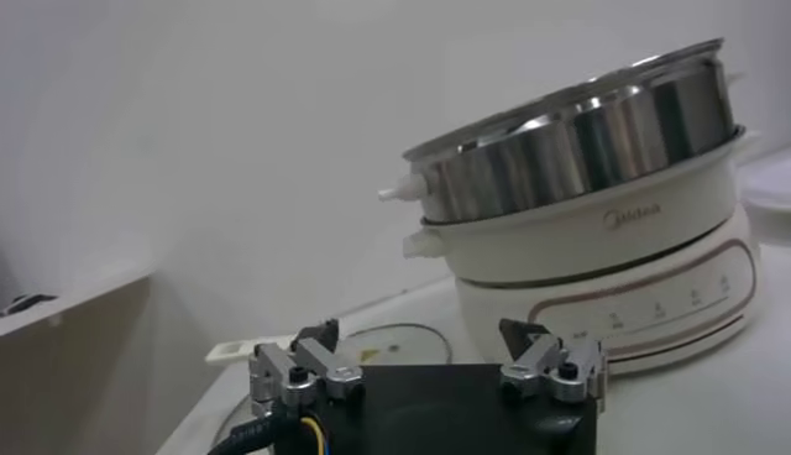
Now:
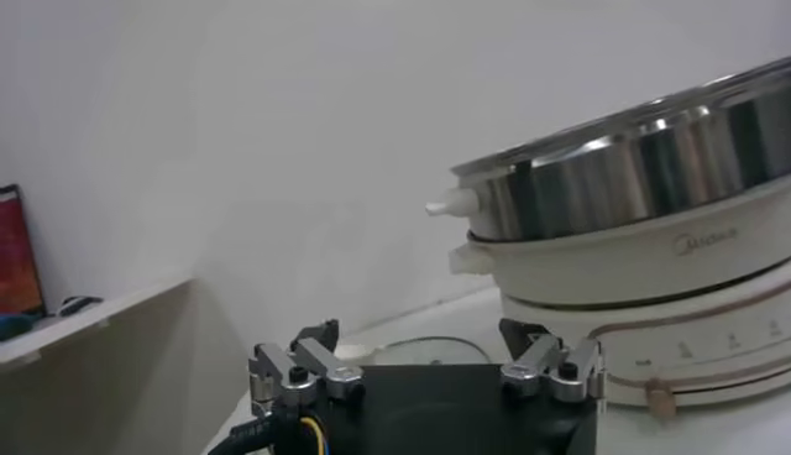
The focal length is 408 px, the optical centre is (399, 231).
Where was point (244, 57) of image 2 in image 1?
[203, 44]
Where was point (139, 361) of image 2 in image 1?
[96, 357]
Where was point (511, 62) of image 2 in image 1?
[472, 53]
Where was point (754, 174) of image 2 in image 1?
[677, 151]
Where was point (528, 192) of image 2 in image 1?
[474, 173]
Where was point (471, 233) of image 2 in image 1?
[424, 218]
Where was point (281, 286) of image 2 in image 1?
[244, 277]
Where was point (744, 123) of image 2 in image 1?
[667, 102]
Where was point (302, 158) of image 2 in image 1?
[264, 148]
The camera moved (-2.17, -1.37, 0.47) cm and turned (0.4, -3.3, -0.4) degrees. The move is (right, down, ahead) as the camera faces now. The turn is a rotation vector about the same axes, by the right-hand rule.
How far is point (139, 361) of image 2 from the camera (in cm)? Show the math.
Match in image 1: (96, 357)
Lens distortion: small
With the camera's turn undone = (96, 357) rotated by (-0.4, 3.3, 0.4) degrees = (130, 353)
Shift in x = 130 - 139 = -9 px, too small to triangulate
Estimated depth ~ 76.8 cm
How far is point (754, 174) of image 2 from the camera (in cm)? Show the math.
Match in image 1: (677, 151)
Lens distortion: small
With the camera's turn undone = (677, 151) rotated by (-0.4, 3.3, 0.4) degrees = (713, 153)
Shift in x = 713 - 754 = -41 px
Pixels from centre = 713 - 399 = 314 px
Depth = (focal length * move right - pixels from centre * move ahead) / shift = (408 * (-2.17) - 314 * 0.47) / (-41) = (-885.36 - 147.58) / (-41) = -1032.94 / (-41) = 25.2 cm
